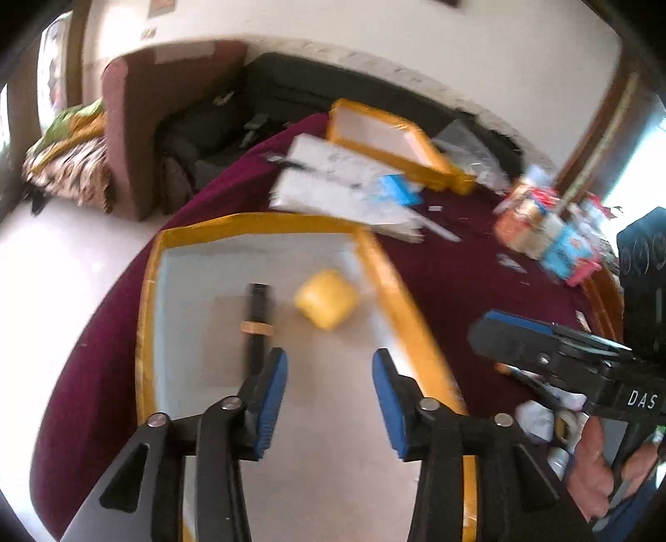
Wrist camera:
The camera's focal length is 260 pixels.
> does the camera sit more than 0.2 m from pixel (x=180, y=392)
nope
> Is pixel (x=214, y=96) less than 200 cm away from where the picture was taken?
yep
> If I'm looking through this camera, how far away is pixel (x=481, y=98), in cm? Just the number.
105.1
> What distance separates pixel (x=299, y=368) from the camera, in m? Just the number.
0.182
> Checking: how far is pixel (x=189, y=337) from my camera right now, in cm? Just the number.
16.1
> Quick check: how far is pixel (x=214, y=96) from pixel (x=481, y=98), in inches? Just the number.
62.9
